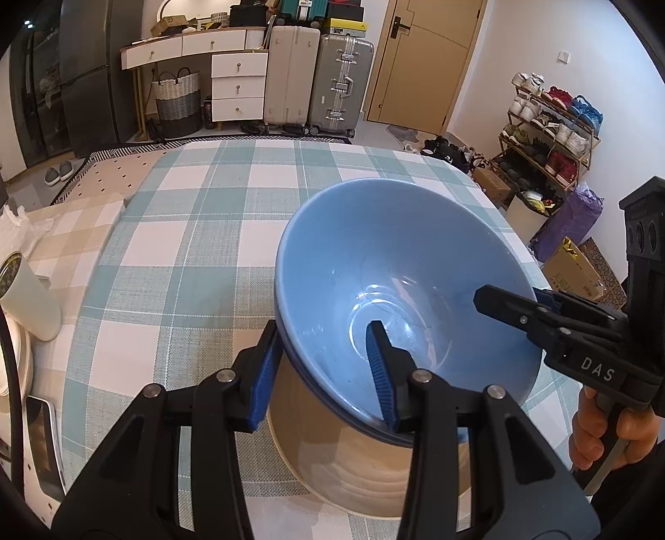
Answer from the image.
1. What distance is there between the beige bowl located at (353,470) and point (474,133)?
3345 mm.
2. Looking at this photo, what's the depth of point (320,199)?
173 mm.
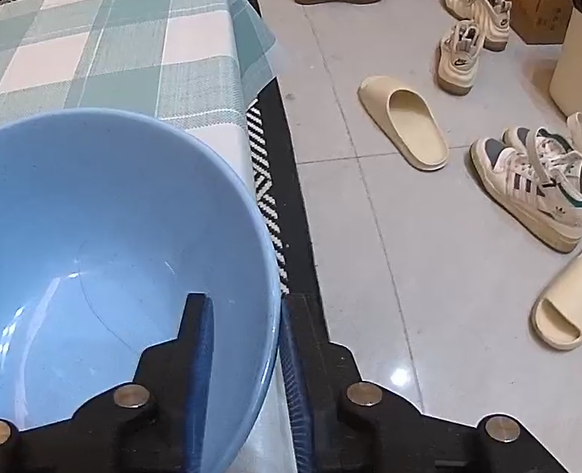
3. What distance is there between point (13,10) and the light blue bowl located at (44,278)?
444 mm.
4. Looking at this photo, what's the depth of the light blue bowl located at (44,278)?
203 mm.
